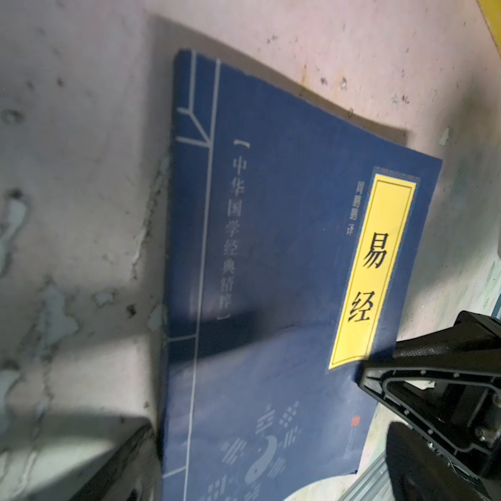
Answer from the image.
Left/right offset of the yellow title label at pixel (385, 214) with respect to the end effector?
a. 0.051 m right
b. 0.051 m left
a
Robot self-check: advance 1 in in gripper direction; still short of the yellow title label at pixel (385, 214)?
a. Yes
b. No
a
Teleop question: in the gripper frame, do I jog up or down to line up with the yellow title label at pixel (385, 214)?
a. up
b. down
a
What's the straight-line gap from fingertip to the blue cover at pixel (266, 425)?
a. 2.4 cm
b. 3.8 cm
a
